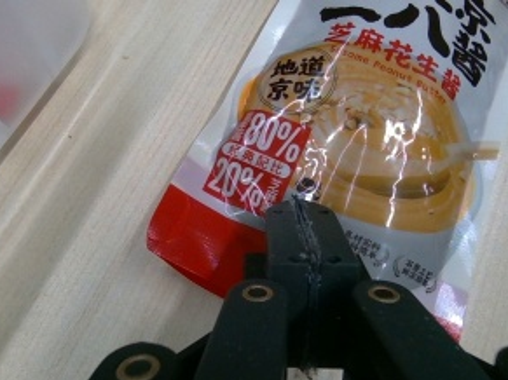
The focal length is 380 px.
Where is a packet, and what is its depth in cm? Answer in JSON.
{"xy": [344, 128], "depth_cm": 10.9}
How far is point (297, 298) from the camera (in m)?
0.08
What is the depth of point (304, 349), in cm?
7.8
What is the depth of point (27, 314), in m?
0.10
